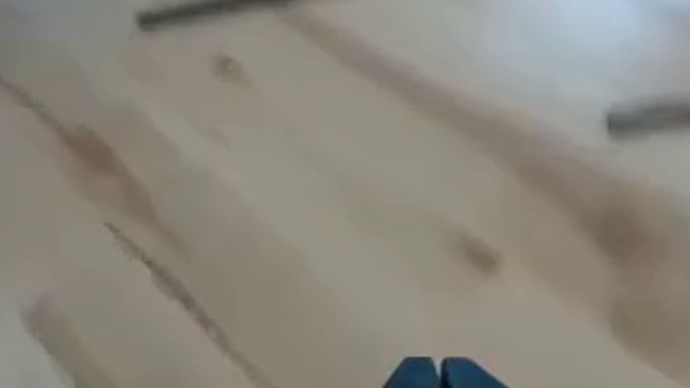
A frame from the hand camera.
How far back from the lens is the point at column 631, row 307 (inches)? 9.5
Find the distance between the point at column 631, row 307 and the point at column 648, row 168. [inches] 2.3
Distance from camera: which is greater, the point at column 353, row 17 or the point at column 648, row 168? point at column 353, row 17
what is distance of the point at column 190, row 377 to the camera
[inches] 9.8
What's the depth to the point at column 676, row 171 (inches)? 10.7
